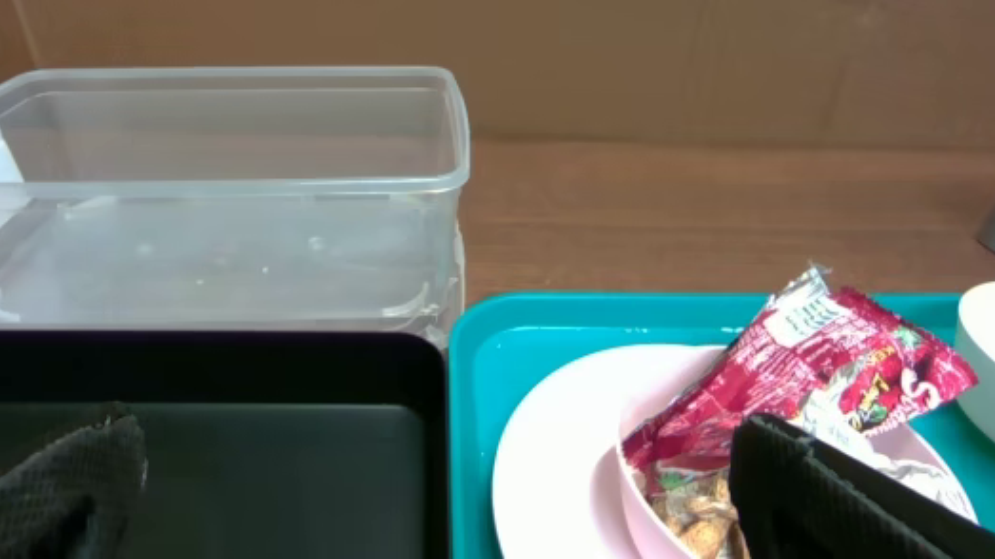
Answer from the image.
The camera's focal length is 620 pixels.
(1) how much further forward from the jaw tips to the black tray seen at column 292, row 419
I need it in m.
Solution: 0.159
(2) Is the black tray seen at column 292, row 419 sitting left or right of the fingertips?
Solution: left
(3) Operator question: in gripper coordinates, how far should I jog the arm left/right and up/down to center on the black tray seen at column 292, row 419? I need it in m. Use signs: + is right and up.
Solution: -0.073, -0.151
